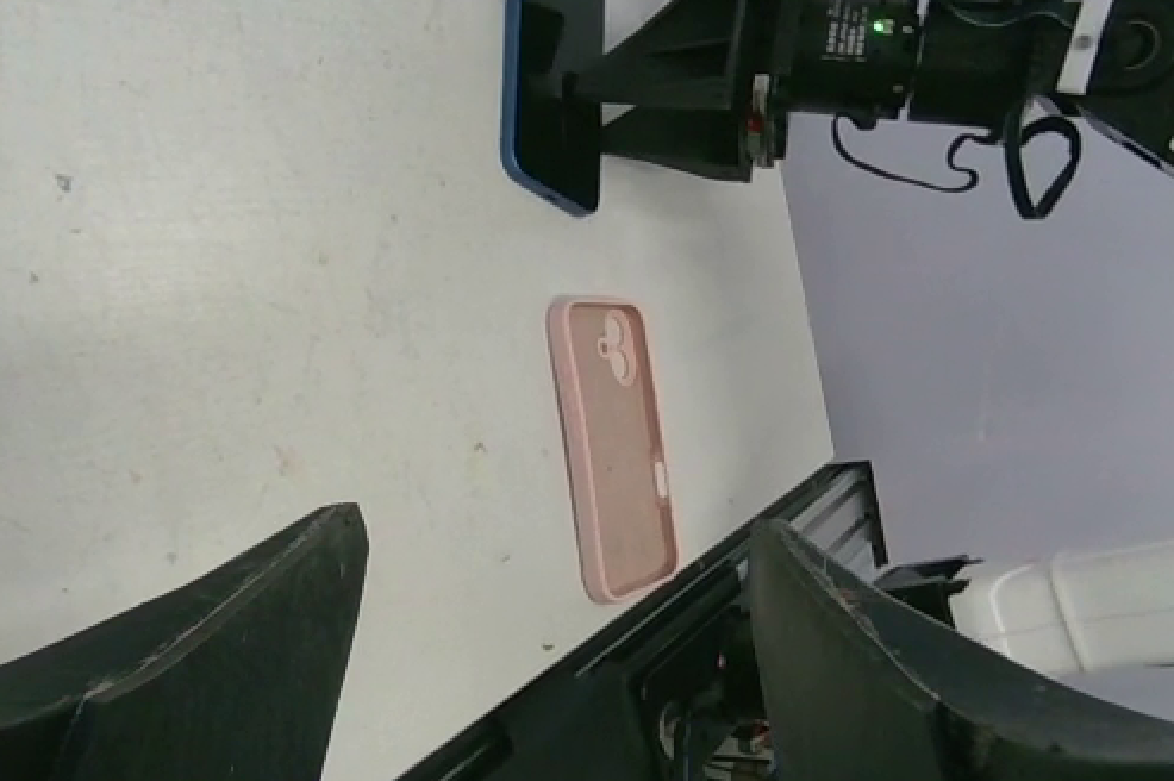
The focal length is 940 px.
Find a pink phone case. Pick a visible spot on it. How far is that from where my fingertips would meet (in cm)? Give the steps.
Where the fingertips would meet: pixel (551, 535), depth ~ 14.9 cm
Pink phone case: pixel (613, 427), depth ~ 48.2 cm
Ahead = object depth - fingertip depth = 48.2 - 14.9 = 33.3 cm
Right of the fingertips ~ 2.0 cm
Down from the fingertips ~ -1.7 cm
Distance = sqrt(ahead**2 + right**2 + down**2) = sqrt(33.3**2 + 2.0**2 + (-1.7)**2) = 33.4 cm
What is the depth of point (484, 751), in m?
0.386
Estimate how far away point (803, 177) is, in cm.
77.0
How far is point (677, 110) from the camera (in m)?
0.490
